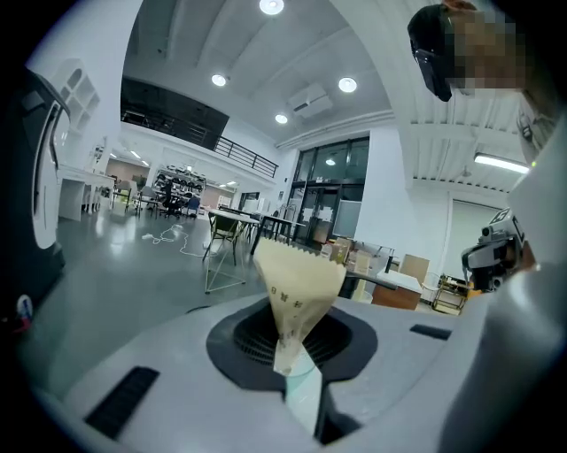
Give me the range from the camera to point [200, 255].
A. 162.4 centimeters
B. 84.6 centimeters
A. 162.4 centimeters
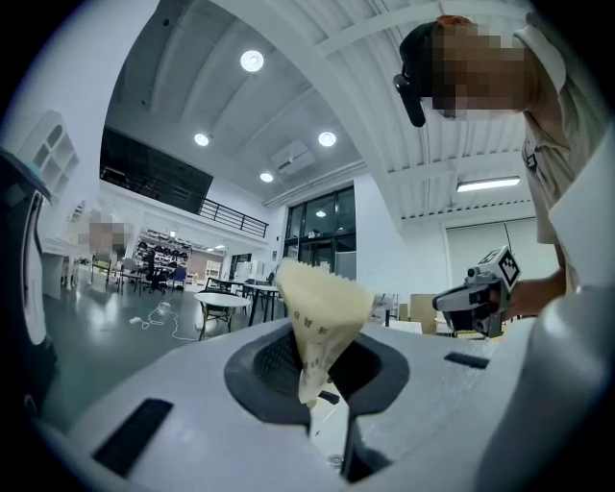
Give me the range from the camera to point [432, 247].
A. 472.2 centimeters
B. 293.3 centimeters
B. 293.3 centimeters
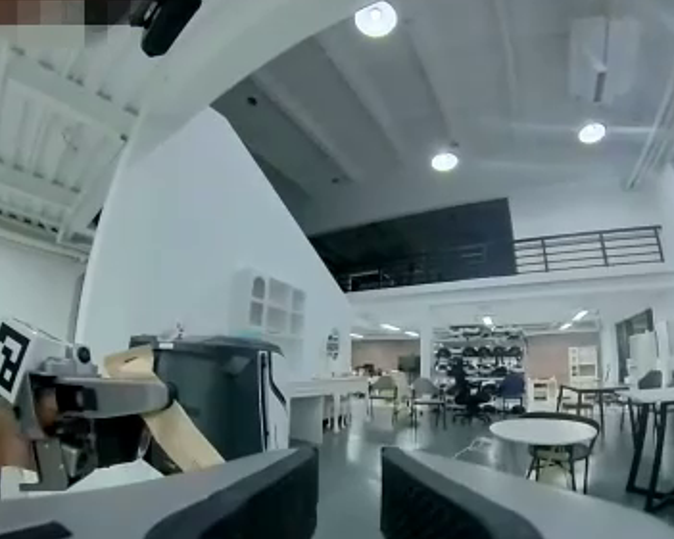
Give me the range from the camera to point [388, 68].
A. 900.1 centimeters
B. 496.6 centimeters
B. 496.6 centimeters
